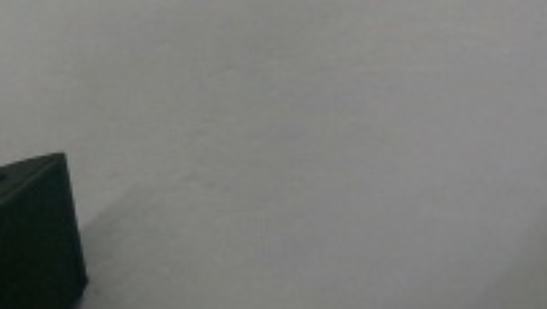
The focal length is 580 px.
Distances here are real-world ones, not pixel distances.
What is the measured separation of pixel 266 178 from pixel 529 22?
2.57 inches

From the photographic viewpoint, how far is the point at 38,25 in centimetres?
12.4

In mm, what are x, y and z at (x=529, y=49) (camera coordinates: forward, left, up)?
(117, -53, 22)

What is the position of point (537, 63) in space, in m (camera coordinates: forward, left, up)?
(0.115, -0.054, 0.019)

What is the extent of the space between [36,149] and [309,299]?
5.7cm

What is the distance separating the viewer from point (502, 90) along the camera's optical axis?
112mm

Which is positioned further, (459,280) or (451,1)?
(451,1)

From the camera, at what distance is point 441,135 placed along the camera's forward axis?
108mm

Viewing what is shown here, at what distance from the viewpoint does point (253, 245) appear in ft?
0.33

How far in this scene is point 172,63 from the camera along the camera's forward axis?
0.390 feet

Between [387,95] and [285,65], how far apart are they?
0.02m

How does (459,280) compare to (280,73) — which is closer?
(459,280)

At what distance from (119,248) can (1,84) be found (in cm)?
4.3

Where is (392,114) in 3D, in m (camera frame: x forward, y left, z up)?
(0.111, -0.023, 0.008)

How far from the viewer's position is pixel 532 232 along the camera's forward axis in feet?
0.32

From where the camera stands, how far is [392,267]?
97 millimetres

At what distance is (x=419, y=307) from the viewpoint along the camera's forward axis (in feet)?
0.31

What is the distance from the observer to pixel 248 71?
0.12 meters

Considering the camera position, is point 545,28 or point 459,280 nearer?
point 459,280

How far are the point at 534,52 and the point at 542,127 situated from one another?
18 mm

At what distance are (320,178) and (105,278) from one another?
1.59 inches
